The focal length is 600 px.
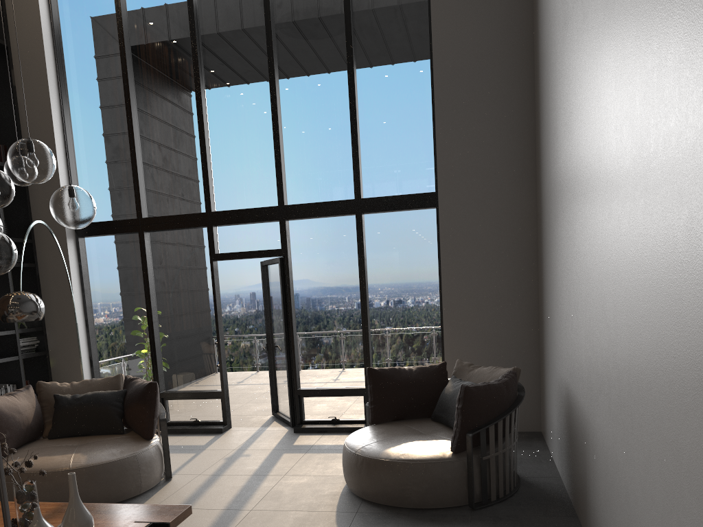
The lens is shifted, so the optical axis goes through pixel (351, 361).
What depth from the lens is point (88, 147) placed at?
277 inches

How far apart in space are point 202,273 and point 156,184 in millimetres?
1147

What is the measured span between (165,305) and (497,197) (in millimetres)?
3947

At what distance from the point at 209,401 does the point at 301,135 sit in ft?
10.5

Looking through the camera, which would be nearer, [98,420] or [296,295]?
[98,420]

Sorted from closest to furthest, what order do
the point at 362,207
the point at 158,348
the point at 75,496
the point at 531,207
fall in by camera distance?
the point at 75,496 → the point at 531,207 → the point at 362,207 → the point at 158,348

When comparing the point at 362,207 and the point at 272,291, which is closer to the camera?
the point at 362,207

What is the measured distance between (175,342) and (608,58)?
5637 mm

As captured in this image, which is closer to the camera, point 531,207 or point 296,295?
point 531,207

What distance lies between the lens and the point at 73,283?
707cm

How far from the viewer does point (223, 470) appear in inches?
217

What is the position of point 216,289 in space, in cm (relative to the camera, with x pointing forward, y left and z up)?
(690, 155, 82)

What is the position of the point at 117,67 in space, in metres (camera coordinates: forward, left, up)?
(6.84, 2.66, 3.35)

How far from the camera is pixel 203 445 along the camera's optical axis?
253 inches

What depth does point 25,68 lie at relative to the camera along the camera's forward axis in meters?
6.78

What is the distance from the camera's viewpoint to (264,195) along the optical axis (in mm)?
6704

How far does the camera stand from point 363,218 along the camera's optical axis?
6.49 meters

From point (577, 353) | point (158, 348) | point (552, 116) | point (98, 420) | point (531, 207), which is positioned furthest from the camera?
point (158, 348)

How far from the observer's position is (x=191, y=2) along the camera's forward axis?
647cm

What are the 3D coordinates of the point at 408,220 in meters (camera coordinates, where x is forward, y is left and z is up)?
(6.43, -0.61, 1.51)

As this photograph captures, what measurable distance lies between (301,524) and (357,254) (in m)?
3.38

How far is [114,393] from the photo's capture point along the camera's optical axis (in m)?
5.47

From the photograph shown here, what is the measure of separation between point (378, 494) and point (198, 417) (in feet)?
11.6
